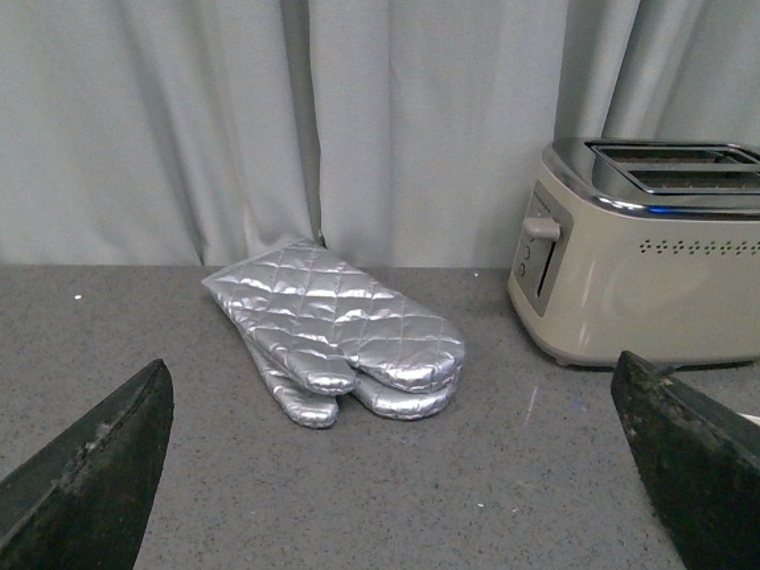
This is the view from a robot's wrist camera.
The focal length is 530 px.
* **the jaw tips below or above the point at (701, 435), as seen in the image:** above
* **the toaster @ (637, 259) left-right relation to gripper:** right
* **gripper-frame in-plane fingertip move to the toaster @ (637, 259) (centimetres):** right by 24.2, down by 14.1
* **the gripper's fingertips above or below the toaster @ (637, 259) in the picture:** below
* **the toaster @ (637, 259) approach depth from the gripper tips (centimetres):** 30.6
